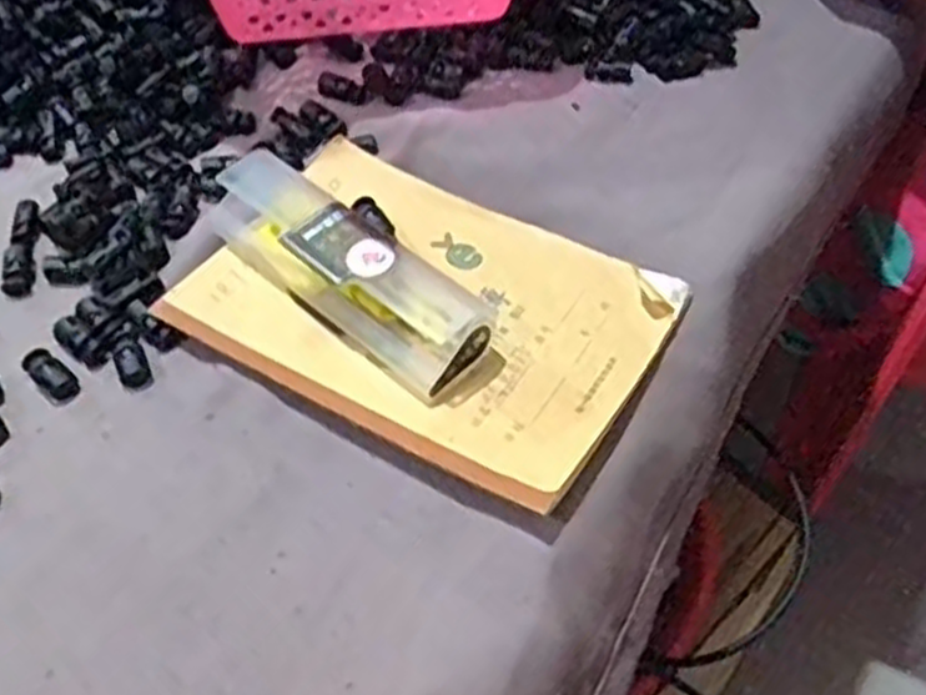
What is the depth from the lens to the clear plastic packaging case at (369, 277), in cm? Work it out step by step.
Opposite edges: (218, 174), (474, 365)
Physical size parallel to the image plane ≈ 14.8 cm
Apparent size = √((474 − 218)² + (365 − 174)²) = 319 px
Focal length ≈ 980 px
Distance = focal length × physical size ÷ apparent size = 980 × 14.8 ÷ 319 = 45.5 cm
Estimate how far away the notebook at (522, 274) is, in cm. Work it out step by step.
Opposite edges: (226, 243), (608, 432)
Physical size parallel to the image plane ≈ 19.9 cm
Apparent size = √((608 − 226)² + (432 − 243)²) = 426 px
Distance = focal length × physical size ÷ apparent size = 980 × 19.9 ÷ 426 = 45.8 cm
